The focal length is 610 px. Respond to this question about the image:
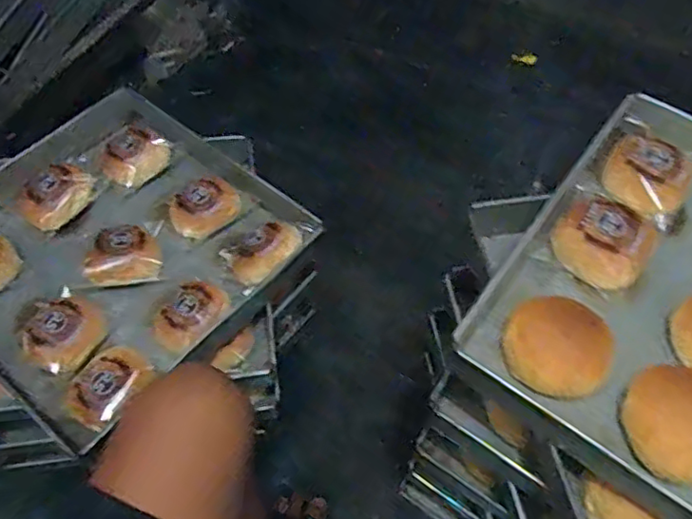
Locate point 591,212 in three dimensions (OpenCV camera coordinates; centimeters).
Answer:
(25.0, -4.8, 62.0)

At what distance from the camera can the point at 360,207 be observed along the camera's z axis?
1.271m

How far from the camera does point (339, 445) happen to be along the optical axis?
1.059 metres

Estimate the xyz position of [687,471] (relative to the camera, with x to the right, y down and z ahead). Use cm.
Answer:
(27.8, 17.3, 49.7)

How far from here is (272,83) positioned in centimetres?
154.3

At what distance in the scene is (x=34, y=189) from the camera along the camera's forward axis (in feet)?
2.699

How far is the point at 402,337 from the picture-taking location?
113.4 cm

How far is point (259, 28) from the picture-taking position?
59.38 inches

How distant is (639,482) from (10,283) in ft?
2.522

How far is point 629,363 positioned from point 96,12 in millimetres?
1223

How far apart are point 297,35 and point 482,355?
1.158 m

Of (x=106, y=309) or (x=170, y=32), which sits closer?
(x=106, y=309)

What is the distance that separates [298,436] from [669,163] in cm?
70.4

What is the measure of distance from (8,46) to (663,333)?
3.877ft

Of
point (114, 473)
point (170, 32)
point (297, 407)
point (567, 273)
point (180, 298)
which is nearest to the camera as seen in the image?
point (114, 473)

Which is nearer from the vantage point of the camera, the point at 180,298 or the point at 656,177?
the point at 656,177

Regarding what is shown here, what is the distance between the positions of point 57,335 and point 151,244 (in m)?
0.173

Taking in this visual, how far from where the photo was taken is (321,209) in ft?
4.127

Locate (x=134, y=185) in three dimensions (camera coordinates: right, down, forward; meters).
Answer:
(-0.309, -0.108, 0.893)

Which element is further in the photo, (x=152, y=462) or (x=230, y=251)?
(x=230, y=251)

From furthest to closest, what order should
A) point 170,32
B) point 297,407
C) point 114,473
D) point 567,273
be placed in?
point 170,32 > point 297,407 > point 567,273 > point 114,473

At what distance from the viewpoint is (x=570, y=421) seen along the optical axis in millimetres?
566

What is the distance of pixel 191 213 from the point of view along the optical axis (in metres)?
0.850
